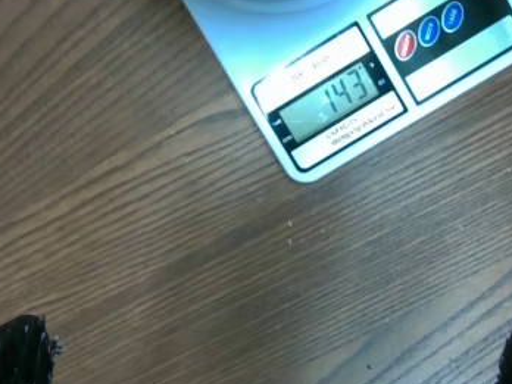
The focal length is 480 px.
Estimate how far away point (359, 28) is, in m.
0.25
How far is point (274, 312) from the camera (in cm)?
28.3
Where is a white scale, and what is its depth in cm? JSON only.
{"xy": [346, 61], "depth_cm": 25.6}
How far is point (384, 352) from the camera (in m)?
0.28
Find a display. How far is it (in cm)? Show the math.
Location: (336, 99)
Edge pixels: (288, 126), (370, 78)
Apparent size = sqrt((370 - 288)^2 + (126 - 78)^2) = 95 px
Physical size ≈ 5.1 cm
Distance = focal length * physical size / apparent size = 480 * 5.1 / 95 = 25.8 cm
